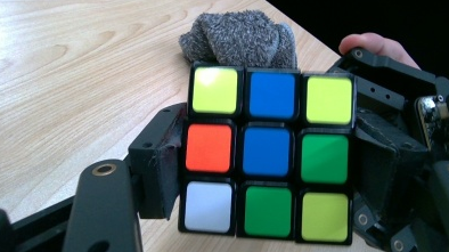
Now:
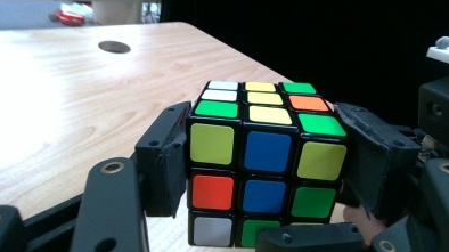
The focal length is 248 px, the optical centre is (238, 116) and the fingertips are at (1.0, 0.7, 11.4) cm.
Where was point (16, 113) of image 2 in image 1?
out of view
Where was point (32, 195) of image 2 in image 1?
[3, 120]
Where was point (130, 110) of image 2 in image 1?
[108, 28]
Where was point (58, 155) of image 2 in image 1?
[26, 76]
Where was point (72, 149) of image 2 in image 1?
[42, 70]
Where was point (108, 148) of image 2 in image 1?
[87, 72]
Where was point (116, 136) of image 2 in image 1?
[95, 58]
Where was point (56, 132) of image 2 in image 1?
[18, 48]
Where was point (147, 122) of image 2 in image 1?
[130, 44]
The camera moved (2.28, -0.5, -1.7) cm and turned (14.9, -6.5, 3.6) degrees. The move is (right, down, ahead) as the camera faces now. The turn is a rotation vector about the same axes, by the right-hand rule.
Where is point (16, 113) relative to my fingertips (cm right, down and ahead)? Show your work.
In image 1: out of view, so can't triangulate
Depth ~ 24.1 cm
Right of the camera ~ -21.8 cm
Down from the camera ~ -0.3 cm
From the fingertips = (right, down, depth) - fingertips = (-21.8, -0.3, 24.1) - (1.0, 0.7, 11.4) = (-22.8, -1.0, 12.7) cm
Between the fingers? no
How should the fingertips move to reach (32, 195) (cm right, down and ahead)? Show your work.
In image 1: (3, 120)
Lens distortion: small
Without the rotation = (3, 120) rotated by (-14.9, 6.5, -3.6) degrees = (45, 196)
Parallax in x = 45 - 32 = 13 px
Pixels from centre = 45 - 238 = -193 px
Depth = (focal length * move right - pixels from centre * move ahead) / parallax = (248 * 2.28 - (-193) * (-1.7)) / 13 = (565.44 - 328.1) / 13 = 237.34 / 13 = 18.3 cm
Right of the camera ~ -15.4 cm
Down from the camera ~ 5.9 cm
From the fingertips = (right, down, depth) - fingertips = (-15.4, 5.9, 18.3) - (1.0, 0.7, 11.4) = (-16.4, 5.2, 6.9) cm
Between the fingers? no
